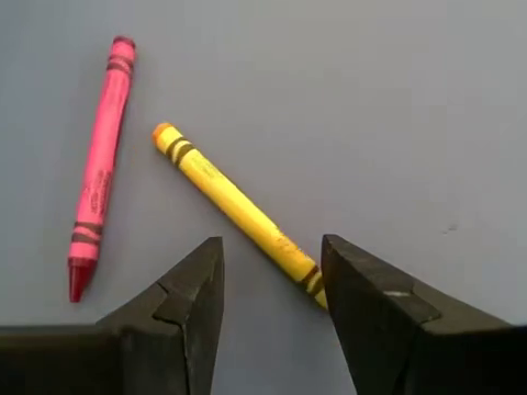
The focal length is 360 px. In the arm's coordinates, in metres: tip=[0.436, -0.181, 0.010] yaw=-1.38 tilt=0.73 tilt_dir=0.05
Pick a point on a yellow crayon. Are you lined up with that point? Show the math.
Yellow crayon: at (236, 209)
Going straight down, the gripper lands at: (265, 259)
Offset right in the image ≈ -0.010 m
Offset up in the image ≈ 0.016 m
Image right, in the arm's axes = (cos(yaw), sin(yaw)) = (cos(-1.38), sin(-1.38)) = (0.190, -0.982)
Image up, in the arm's axes = (-sin(yaw), cos(yaw)) = (0.982, 0.190)
Move = offset right × image right + offset up × image up = -0.010 × (0.190, -0.982) + 0.016 × (0.982, 0.190) = (0.014, 0.013) m
Target = tip + move = (0.436, -0.181) + (0.014, 0.013) = (0.450, -0.168) m
Length of the move = √(0.014² + 0.013²) = 0.019 m
Lined up (within 0.02 m)? 0.019 < 0.02, so yes
